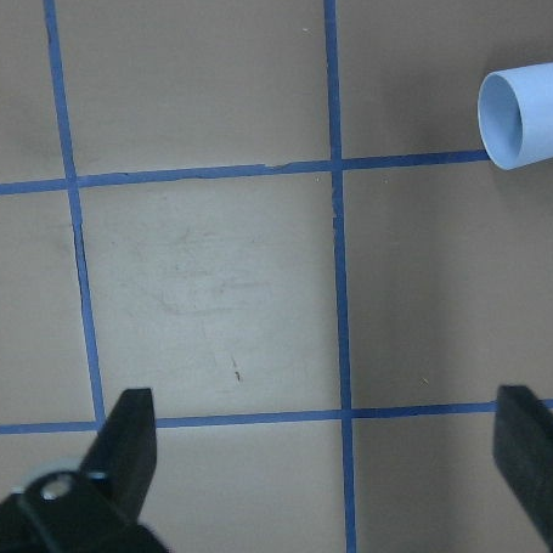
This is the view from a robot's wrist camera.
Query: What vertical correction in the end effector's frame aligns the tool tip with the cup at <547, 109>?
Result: 0.093m up.
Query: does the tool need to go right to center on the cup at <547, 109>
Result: Yep.
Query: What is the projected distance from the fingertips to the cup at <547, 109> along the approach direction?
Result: 0.290m.
